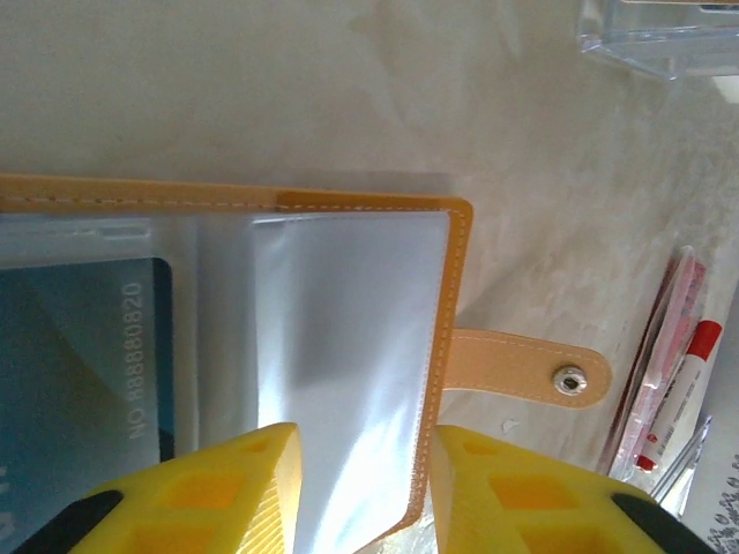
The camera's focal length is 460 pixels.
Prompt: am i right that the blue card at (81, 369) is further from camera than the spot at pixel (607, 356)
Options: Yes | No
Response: No

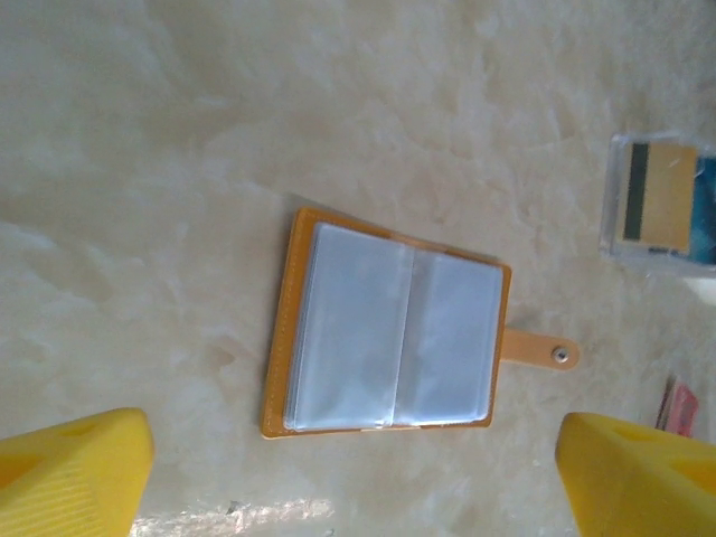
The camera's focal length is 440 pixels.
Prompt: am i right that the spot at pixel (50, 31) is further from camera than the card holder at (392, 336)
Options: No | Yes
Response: No

